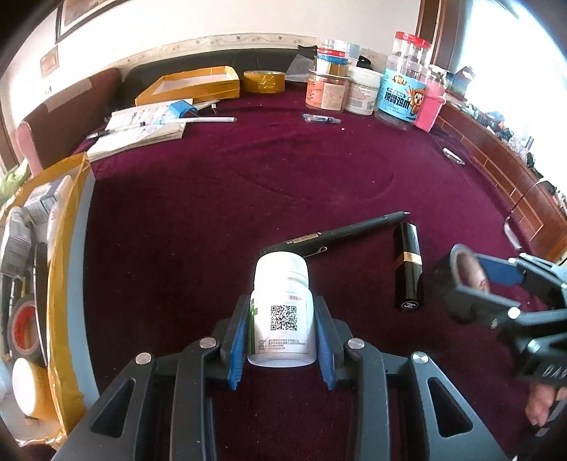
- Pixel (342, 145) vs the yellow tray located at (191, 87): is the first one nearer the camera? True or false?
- true
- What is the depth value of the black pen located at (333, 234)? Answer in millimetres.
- Roughly 157 millimetres.
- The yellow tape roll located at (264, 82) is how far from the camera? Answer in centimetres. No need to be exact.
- Roughly 41 centimetres.
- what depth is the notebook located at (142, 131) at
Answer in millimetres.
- Close to 268 millimetres.
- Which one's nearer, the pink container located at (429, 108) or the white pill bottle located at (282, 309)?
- The white pill bottle is nearer the lens.
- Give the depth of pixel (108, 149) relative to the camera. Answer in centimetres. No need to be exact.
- 23 centimetres or so.
